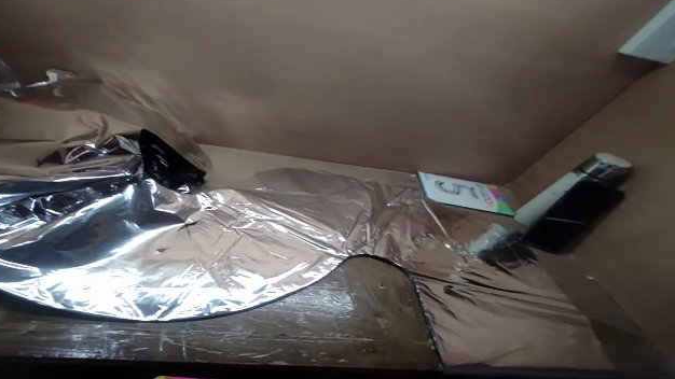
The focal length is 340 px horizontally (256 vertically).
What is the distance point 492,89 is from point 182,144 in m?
0.594

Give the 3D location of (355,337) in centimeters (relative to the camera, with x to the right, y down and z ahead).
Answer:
(2.8, 24.3, 39.2)

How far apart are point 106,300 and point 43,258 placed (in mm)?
106

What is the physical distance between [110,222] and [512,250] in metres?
0.690

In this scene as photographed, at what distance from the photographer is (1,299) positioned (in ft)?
0.929

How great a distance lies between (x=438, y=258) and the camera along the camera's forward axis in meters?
0.598

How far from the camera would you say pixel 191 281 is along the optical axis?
39.0 cm

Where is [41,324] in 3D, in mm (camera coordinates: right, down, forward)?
(-311, 178, 273)

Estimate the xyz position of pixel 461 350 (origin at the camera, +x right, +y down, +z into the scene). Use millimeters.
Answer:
(167, 277, 427)

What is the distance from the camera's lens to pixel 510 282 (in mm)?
593

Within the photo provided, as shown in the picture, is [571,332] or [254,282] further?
[571,332]

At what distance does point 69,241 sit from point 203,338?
235 mm

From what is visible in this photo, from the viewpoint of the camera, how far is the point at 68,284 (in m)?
0.325

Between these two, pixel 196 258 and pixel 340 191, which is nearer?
pixel 196 258

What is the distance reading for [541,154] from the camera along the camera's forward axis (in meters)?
0.896

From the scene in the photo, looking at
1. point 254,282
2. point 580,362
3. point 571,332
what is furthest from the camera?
point 571,332

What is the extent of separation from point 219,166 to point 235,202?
0.148 meters

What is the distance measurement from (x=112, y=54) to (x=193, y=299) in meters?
0.550

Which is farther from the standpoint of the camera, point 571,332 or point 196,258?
point 571,332

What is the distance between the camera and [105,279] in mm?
349

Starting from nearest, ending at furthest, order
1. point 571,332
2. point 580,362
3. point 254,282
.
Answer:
point 254,282
point 580,362
point 571,332

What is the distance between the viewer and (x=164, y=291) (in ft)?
1.189

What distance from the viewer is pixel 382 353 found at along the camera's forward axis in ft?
1.262
